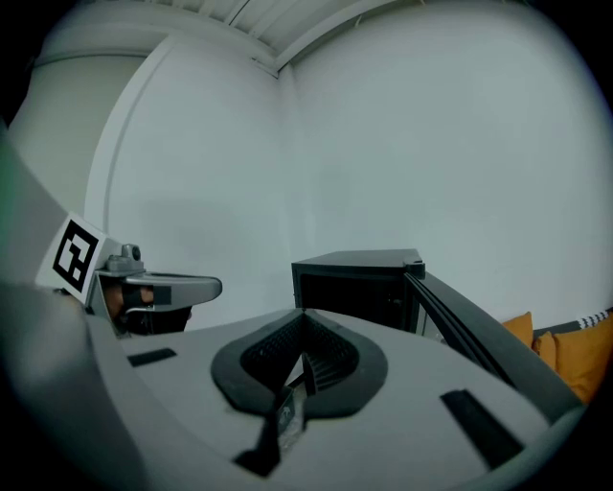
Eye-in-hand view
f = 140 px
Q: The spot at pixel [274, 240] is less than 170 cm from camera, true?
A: Yes
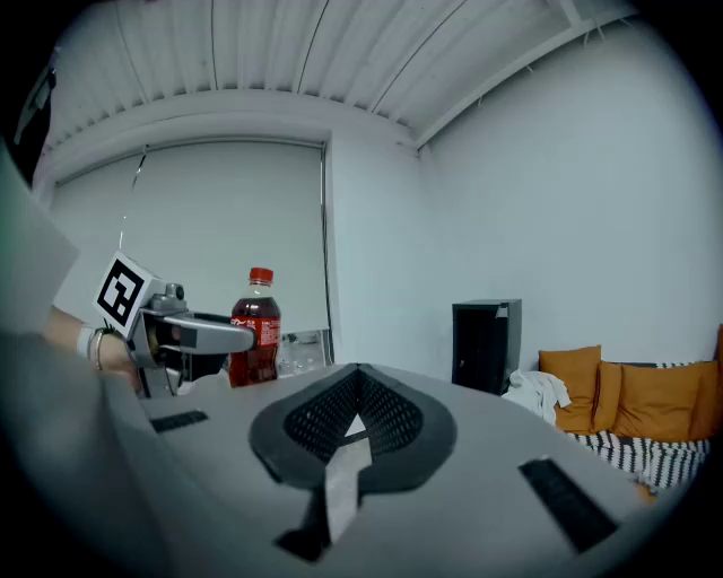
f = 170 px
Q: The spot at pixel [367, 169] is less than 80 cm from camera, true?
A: No
